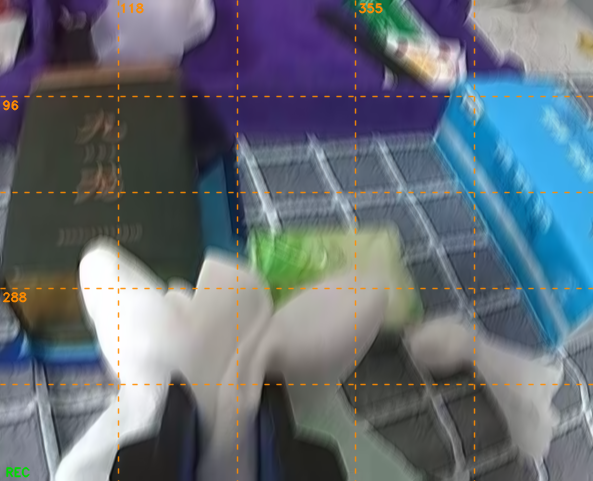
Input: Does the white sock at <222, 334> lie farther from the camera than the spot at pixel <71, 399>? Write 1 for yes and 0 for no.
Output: 0
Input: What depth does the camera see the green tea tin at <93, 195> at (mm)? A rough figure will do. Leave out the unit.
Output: 195
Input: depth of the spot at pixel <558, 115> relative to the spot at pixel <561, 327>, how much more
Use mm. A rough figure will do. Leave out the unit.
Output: 41
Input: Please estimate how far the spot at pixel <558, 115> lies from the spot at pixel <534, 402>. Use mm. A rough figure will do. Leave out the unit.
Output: 171
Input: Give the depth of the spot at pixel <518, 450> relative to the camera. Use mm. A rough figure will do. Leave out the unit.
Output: 227
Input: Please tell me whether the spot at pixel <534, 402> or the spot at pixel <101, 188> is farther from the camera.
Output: spot at pixel <534, 402>
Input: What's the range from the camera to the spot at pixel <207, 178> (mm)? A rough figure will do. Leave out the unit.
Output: 289
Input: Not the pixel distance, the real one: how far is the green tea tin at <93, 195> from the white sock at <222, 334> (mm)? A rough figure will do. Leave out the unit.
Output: 105
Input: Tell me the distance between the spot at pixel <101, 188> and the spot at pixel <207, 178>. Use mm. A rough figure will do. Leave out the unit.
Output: 97
